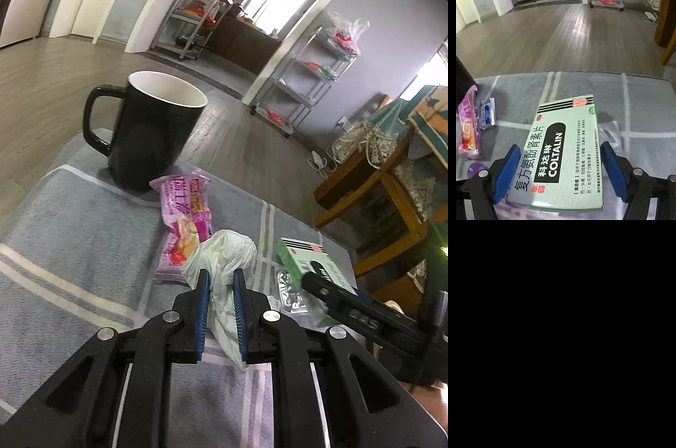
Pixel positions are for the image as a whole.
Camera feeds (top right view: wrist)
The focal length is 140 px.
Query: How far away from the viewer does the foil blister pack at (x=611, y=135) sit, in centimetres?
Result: 17.1
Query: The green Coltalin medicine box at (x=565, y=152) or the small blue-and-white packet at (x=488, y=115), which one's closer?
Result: green Coltalin medicine box
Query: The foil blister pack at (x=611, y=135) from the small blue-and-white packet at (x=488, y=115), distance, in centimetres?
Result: 19.1
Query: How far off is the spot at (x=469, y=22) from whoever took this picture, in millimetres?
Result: 1701
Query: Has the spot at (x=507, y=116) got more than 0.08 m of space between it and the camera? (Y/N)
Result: Y
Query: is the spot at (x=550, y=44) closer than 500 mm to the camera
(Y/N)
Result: N
